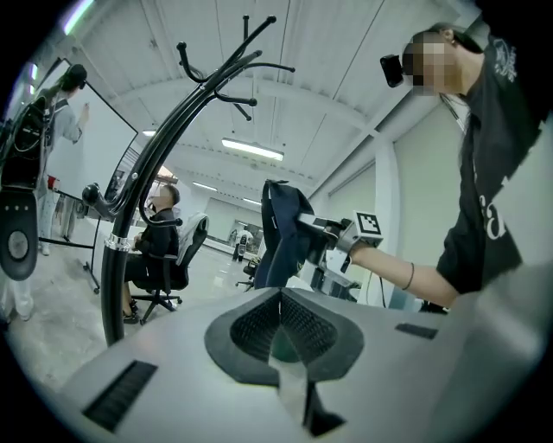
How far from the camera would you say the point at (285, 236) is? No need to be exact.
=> Around 27 cm
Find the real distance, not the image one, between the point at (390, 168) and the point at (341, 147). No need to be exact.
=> Around 112 cm
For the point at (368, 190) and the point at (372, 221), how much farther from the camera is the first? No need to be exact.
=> Around 143 cm
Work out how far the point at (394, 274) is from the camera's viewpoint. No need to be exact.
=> Around 20 cm
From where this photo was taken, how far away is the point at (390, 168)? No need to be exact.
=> Around 113 cm
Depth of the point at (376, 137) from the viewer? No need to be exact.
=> Around 137 cm
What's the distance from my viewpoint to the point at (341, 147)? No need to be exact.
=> Around 200 cm
